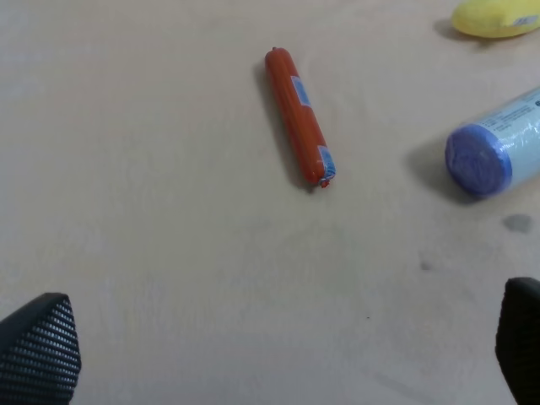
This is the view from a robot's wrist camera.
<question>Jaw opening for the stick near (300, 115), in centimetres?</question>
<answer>2.8 cm</answer>
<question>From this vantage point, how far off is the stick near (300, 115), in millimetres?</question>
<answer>456 mm</answer>
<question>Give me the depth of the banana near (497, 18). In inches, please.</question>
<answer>20.8 in</answer>
